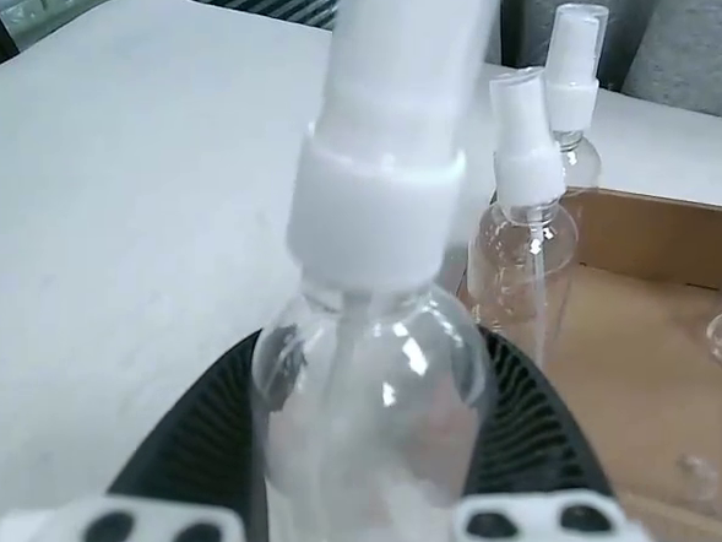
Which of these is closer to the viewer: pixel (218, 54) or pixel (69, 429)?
pixel (69, 429)
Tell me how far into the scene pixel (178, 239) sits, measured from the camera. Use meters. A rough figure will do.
0.38
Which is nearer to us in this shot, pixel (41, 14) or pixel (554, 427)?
pixel (554, 427)
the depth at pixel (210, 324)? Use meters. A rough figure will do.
0.33
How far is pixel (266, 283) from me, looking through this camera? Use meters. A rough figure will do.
0.35
